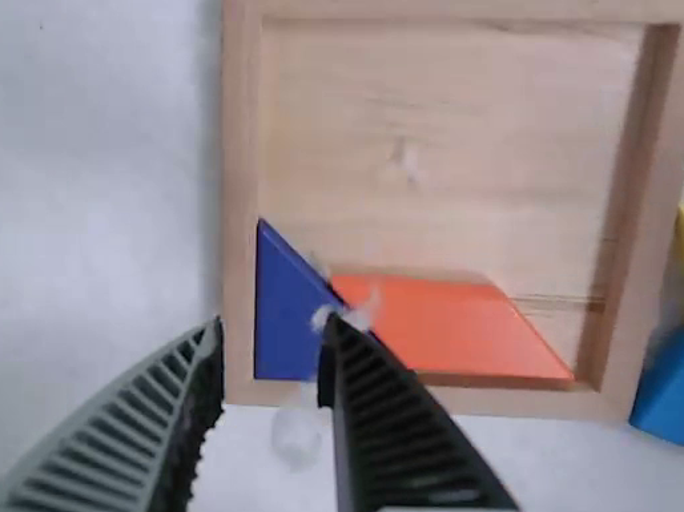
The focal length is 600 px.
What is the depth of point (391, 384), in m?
0.11
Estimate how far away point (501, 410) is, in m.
0.18
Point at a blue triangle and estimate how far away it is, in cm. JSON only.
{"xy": [292, 290], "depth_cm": 17.2}
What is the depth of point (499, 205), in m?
0.17
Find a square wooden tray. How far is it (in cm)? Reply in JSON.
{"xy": [422, 124], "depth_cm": 16.0}
